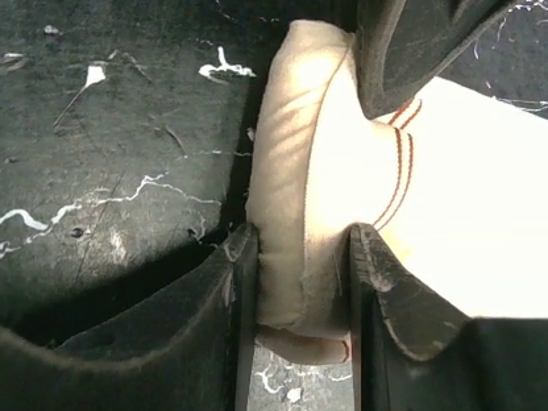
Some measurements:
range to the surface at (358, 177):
5.8 in.
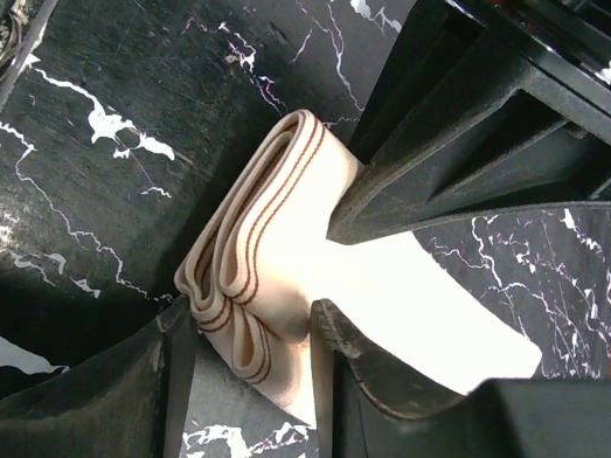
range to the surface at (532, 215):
13.0 in.
